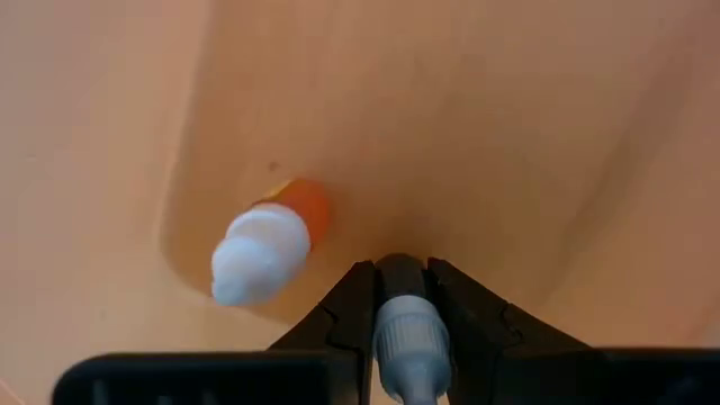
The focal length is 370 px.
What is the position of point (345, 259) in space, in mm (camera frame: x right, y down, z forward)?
(-5, 16, 111)

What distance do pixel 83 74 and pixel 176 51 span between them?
0.029 meters

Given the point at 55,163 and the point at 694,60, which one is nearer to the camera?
the point at 694,60

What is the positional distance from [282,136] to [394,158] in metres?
0.032

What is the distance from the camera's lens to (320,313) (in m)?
0.071

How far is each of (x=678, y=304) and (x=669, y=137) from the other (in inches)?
1.96

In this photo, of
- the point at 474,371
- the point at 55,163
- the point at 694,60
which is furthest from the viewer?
the point at 55,163

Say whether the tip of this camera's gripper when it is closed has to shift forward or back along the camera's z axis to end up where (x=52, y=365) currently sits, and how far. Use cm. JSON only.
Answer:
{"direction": "forward", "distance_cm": 2.3}

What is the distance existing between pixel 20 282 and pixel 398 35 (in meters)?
0.148

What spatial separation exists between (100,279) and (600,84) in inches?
6.35

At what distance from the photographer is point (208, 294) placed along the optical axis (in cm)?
11.9

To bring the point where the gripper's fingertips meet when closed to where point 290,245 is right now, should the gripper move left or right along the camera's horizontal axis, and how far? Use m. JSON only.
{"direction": "left", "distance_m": 0.025}

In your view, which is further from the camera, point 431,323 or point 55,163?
point 55,163

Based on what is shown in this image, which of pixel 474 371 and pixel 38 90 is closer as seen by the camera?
pixel 474 371

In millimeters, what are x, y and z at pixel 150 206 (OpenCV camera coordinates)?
(-66, 0, 112)

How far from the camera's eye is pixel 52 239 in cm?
11.8

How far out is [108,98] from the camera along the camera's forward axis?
104 mm

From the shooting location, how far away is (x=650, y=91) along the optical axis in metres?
0.091

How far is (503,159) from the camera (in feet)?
0.325

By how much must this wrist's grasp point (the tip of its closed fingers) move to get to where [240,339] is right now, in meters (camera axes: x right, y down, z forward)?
(-0.052, 0.026, 0.013)

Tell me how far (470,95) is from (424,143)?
17 millimetres

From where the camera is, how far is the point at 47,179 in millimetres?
113

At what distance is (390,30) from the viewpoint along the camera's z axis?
93 millimetres

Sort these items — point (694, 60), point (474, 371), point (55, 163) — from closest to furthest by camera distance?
1. point (474, 371)
2. point (694, 60)
3. point (55, 163)

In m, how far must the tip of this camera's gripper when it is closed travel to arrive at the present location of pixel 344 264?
0.016

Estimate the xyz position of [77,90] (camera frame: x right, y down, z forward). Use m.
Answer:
(-0.083, -0.033, 0.104)

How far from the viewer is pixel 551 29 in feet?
0.294
